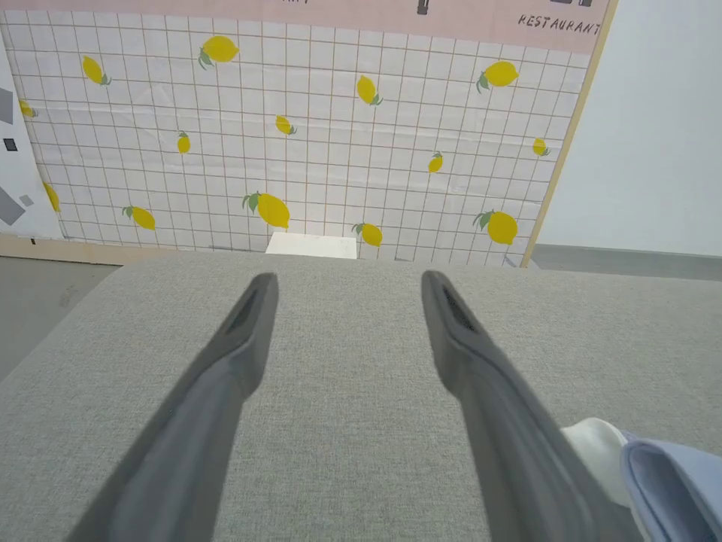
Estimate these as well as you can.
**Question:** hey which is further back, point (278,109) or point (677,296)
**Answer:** point (278,109)

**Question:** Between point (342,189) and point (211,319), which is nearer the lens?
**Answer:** point (211,319)

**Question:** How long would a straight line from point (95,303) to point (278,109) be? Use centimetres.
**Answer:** approximately 57.0 cm

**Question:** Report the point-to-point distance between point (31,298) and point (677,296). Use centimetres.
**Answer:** approximately 121.8 cm

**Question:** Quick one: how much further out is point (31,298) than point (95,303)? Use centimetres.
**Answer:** approximately 47.5 cm

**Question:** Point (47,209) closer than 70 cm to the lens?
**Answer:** no

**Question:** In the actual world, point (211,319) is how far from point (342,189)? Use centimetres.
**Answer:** approximately 59.6 cm

